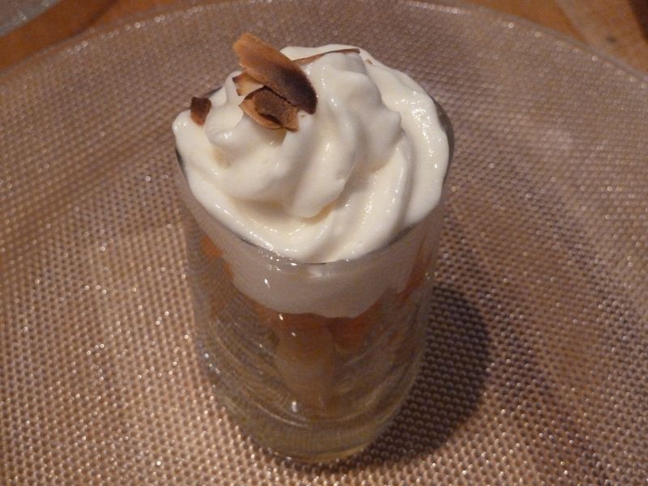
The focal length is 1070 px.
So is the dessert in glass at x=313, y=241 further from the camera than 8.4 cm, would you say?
Yes
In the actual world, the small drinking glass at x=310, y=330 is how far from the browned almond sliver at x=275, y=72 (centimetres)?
Around 5.2 cm
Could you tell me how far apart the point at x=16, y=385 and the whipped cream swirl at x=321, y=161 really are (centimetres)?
Around 11.3 cm
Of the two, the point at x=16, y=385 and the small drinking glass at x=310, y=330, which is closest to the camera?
The small drinking glass at x=310, y=330
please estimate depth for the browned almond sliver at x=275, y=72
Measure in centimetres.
Around 20.3 cm
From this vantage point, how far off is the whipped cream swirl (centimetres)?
Around 20.2 cm
